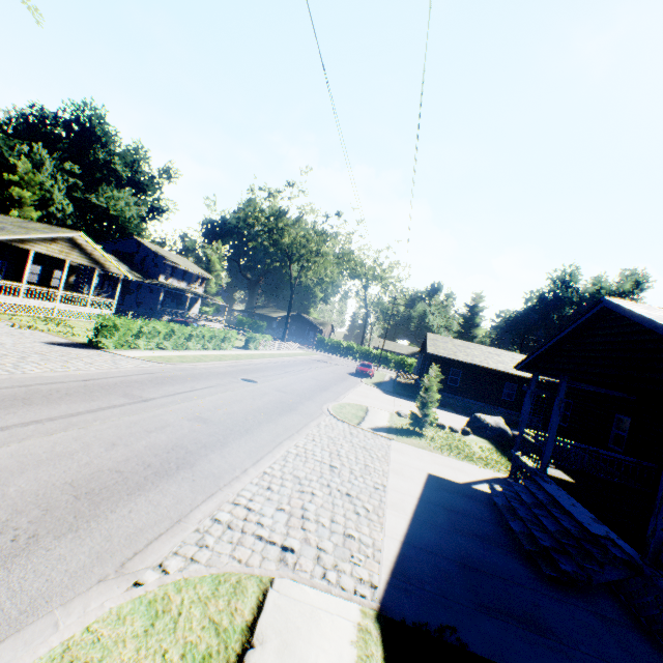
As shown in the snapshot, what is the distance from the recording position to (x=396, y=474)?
10.8 metres

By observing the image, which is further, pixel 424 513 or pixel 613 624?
pixel 424 513

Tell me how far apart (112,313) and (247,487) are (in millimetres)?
28934

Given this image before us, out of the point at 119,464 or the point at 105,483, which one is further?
the point at 119,464

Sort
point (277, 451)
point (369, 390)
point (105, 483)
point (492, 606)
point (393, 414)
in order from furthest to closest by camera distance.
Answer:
point (369, 390), point (393, 414), point (277, 451), point (105, 483), point (492, 606)

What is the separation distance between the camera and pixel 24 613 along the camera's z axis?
377 cm

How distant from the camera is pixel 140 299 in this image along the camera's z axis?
42.7 m

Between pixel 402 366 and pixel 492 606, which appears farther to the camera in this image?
pixel 402 366

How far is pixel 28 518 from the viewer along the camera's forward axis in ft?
17.0

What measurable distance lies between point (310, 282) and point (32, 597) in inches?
1868

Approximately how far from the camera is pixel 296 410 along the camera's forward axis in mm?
15688

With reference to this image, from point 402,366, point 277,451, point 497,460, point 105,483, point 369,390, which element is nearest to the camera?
point 105,483

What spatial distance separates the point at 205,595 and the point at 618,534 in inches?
365

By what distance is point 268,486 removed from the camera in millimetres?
7965

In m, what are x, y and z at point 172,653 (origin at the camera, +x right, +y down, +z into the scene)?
(-1.76, 3.56, 3.67)

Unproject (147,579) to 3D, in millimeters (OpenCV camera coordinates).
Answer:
(-2559, 3453, 4613)

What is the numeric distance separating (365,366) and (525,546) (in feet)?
100.0

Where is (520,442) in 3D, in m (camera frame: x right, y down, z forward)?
(7.77, 4.58, 13.62)

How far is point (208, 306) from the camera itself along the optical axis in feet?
256

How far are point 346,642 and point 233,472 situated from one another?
4.70 metres

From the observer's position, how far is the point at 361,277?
259 feet

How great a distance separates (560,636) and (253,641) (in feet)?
17.0

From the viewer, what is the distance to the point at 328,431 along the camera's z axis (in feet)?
44.6
